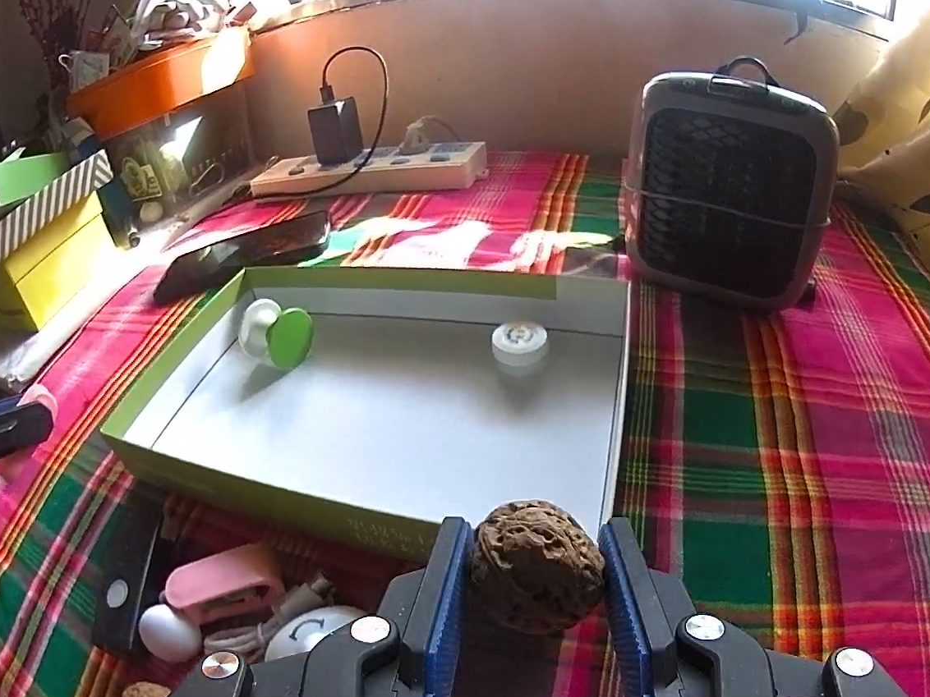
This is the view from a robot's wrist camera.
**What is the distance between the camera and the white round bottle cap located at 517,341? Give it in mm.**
approx. 238 millimeters

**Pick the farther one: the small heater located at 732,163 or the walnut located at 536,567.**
the small heater

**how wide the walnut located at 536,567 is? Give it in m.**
approx. 0.027 meters

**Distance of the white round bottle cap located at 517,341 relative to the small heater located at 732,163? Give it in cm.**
approx. 14.8 centimeters

